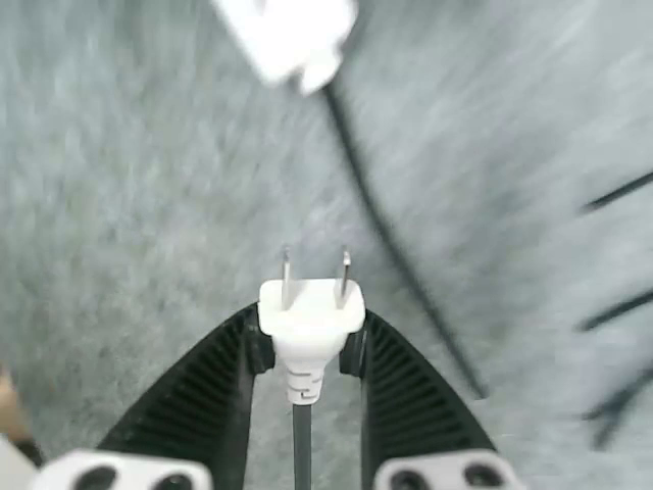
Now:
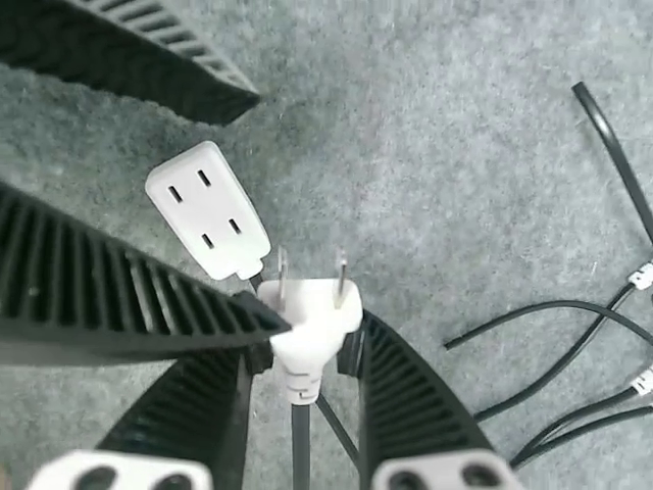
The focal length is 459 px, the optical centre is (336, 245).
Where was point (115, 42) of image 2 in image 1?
moved
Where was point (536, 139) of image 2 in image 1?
out of view
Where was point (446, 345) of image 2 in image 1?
[587, 207]
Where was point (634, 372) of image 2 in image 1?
out of view
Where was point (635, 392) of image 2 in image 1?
out of view
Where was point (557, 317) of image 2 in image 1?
out of view
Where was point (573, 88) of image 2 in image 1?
out of view
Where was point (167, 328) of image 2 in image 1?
on the gripper
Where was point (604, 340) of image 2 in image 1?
out of view
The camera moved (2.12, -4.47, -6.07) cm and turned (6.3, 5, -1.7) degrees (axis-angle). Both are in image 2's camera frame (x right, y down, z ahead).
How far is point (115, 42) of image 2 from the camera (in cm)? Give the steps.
Match in image 1: it moved, so can't triangulate
Depth by eye ≈ 8.3 cm
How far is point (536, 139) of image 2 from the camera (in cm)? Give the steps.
Match in image 1: out of view, so can't triangulate
Depth by eye ≈ 22.0 cm
